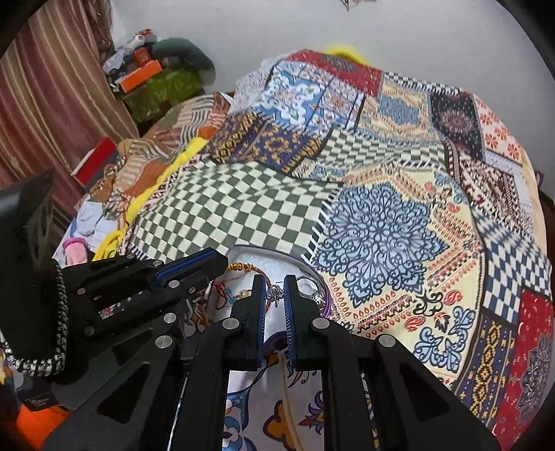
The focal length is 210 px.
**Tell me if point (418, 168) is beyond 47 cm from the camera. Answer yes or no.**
No

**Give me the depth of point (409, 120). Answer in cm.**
About 36 cm from the camera.

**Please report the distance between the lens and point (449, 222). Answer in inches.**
It's roughly 6 in from the lens.

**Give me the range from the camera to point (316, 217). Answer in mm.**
213 mm from the camera.

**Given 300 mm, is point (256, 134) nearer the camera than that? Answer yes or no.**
No

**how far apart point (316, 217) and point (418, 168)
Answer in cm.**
About 16 cm, straight-line.

